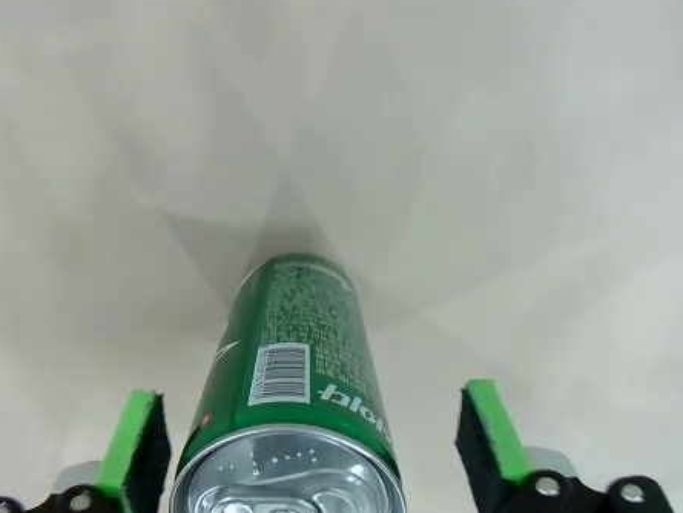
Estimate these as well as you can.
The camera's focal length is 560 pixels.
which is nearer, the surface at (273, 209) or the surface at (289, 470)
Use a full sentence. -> Between the surface at (273, 209) and the surface at (289, 470), the lens is nearest to the surface at (289, 470).
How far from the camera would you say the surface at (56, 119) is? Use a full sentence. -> The range from the camera to the surface at (56, 119) is 20.0 cm.
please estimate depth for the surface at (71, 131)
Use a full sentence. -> The surface at (71, 131) has a depth from the camera of 20.3 cm.
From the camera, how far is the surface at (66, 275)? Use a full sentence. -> The camera sees the surface at (66, 275) at a depth of 22.2 cm.
